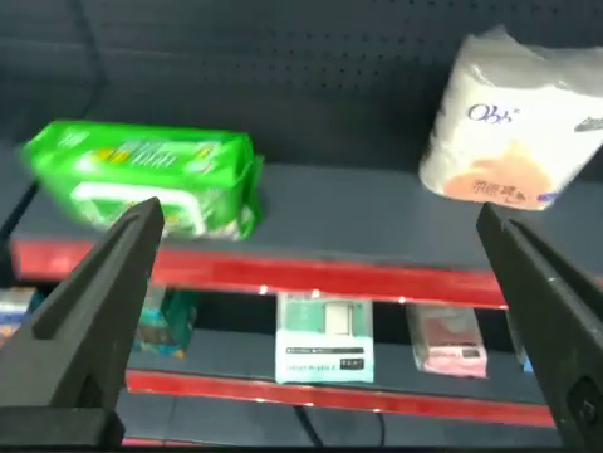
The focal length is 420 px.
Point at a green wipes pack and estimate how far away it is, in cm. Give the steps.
Position in the image: (142, 176)
Endpoints: (31, 171), (257, 187)
Size in pixels = √((257 - 31)² + (187 - 171)²) = 227 px
Physical size ≈ 21.7 cm
Depth = focal length × physical size / size in pixels = 420 × 21.7 / 227 = 40.1 cm
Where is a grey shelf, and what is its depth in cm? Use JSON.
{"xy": [367, 203], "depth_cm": 47.2}
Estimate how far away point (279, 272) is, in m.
0.443
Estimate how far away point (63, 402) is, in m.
0.069
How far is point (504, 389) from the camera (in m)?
0.743
